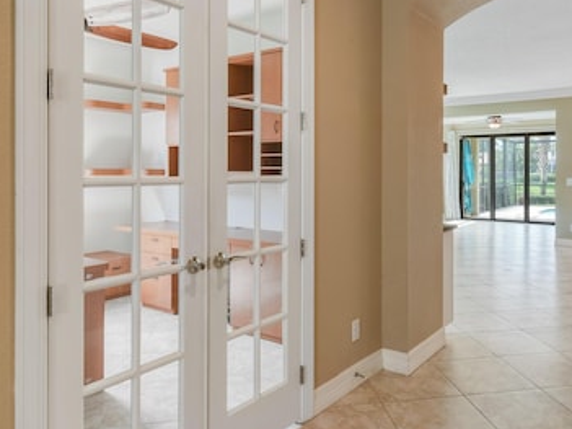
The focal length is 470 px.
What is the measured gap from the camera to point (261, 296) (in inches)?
91.5

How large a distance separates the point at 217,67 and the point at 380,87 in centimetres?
142

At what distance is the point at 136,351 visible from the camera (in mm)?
1773

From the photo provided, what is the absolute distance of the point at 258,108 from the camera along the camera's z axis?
86.4 inches

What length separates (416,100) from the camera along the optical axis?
10.1 feet

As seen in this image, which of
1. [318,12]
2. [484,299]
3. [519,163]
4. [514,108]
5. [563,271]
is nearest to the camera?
[318,12]

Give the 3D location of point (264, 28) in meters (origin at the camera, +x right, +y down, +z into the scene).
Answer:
(-0.09, -0.90, 2.26)

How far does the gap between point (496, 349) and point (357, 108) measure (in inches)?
83.2

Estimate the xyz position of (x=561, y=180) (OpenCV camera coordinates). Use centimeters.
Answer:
(501, -63, 809)

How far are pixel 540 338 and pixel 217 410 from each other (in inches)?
112

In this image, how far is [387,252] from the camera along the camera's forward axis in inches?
122

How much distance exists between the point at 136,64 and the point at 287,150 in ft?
2.98

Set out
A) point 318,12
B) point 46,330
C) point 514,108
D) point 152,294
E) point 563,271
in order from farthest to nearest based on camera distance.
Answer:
point 514,108
point 563,271
point 318,12
point 152,294
point 46,330

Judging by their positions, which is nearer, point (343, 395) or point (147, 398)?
point (147, 398)

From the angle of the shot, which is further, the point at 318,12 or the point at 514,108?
the point at 514,108

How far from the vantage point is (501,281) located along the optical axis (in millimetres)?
5686

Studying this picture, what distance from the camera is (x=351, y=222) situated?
2849 mm

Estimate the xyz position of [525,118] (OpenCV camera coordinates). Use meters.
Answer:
(5.72, -2.30, 10.62)

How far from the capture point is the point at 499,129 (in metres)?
11.6

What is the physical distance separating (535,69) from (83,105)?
653 cm

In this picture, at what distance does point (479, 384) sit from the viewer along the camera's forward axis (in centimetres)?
292

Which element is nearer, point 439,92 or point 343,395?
point 343,395

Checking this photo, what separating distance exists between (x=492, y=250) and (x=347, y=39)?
6334 millimetres
